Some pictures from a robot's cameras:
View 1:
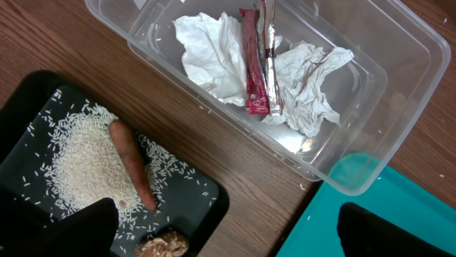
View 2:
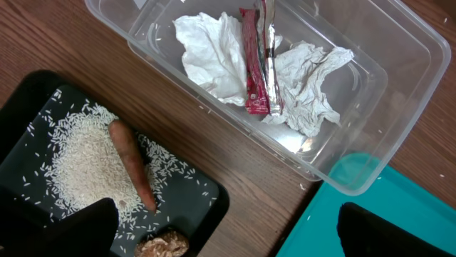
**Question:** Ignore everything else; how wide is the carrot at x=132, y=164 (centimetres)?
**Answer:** 2.2 cm

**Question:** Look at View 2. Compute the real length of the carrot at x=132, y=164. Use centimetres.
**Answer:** 12.0 cm

